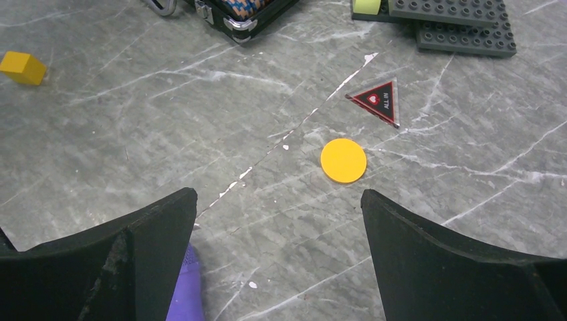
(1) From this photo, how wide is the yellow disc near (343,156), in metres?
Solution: 0.049 m
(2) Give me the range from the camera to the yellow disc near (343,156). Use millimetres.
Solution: 315 mm
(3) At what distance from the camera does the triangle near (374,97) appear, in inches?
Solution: 13.5 in
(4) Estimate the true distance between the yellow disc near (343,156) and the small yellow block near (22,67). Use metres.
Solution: 0.356 m
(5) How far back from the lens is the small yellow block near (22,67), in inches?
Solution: 12.0 in
